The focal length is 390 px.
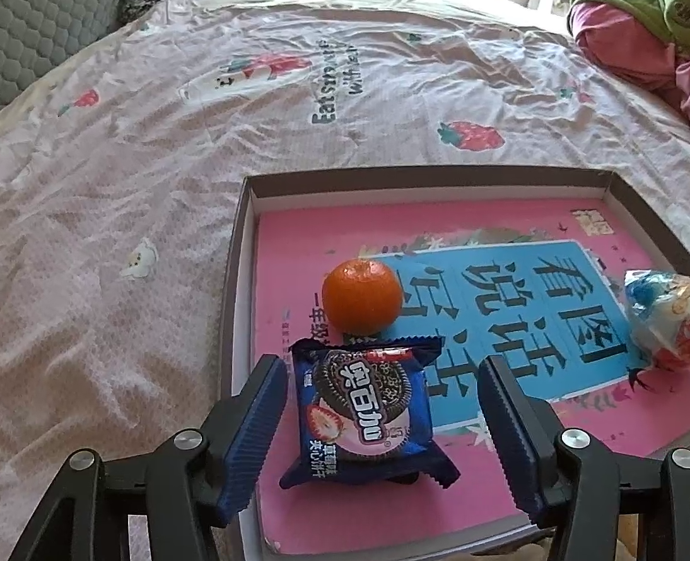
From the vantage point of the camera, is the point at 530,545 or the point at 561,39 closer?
the point at 530,545

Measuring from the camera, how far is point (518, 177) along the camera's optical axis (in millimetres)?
270

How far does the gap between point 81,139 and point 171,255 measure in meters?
0.222

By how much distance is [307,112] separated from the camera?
1.178 feet

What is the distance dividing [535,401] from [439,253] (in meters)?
0.158

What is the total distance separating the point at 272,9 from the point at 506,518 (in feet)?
2.821

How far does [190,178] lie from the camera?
0.895ft

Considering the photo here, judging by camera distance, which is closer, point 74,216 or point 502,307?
point 502,307

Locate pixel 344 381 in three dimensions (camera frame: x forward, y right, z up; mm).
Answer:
(155, -1, -41)

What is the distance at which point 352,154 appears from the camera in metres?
0.318

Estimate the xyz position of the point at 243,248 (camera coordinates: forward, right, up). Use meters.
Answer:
(0.215, -0.057, 0.017)

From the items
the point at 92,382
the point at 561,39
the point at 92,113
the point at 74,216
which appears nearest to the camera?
the point at 92,382

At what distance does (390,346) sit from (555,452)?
98 mm

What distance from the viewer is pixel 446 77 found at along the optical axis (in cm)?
44.6

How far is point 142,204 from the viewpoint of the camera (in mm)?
254

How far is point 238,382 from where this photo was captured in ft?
0.543

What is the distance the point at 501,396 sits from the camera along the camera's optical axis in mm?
95

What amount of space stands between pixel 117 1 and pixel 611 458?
132.7 cm

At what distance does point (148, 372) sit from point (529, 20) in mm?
1219

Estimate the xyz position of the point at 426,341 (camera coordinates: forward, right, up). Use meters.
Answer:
(0.171, 0.036, -0.028)

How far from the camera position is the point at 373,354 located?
16.1 centimetres

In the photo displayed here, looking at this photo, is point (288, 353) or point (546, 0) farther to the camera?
point (546, 0)

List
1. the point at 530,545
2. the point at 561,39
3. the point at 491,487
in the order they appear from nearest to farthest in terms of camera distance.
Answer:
the point at 530,545 < the point at 491,487 < the point at 561,39
